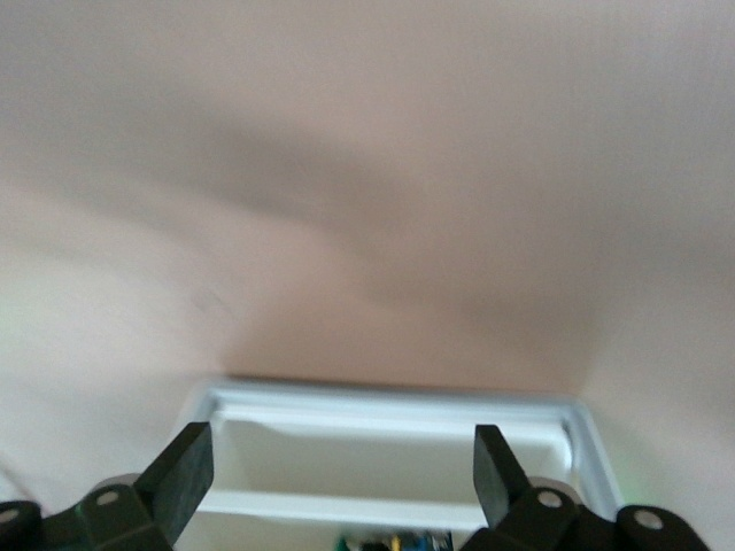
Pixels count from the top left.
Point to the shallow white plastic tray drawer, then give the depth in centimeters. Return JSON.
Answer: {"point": [391, 403], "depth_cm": 34}
